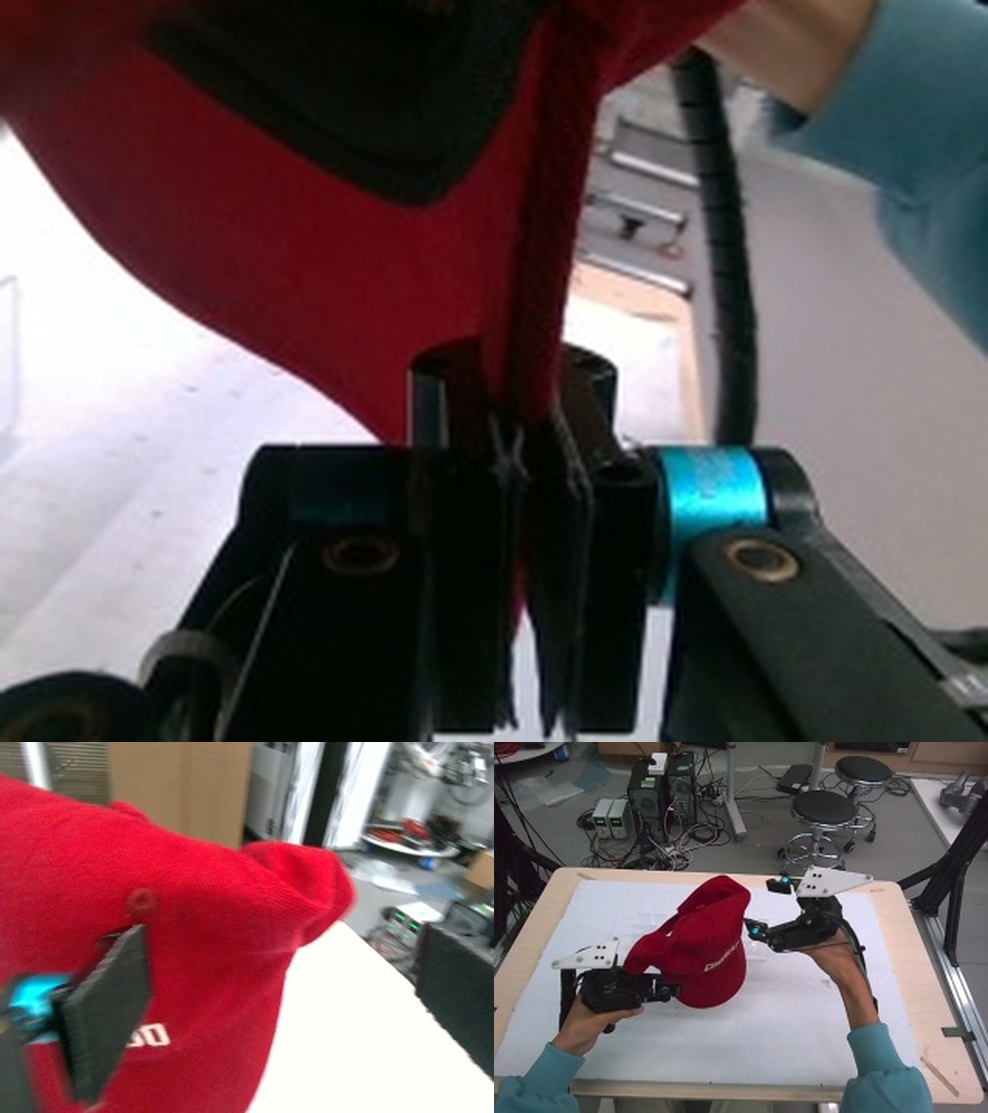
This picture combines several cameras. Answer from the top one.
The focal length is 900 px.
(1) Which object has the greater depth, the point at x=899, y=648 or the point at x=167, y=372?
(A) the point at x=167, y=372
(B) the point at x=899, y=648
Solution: (A)
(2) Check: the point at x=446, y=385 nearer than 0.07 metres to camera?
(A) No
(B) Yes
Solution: (A)
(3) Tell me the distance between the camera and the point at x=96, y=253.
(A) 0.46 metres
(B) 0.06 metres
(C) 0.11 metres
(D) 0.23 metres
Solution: (A)
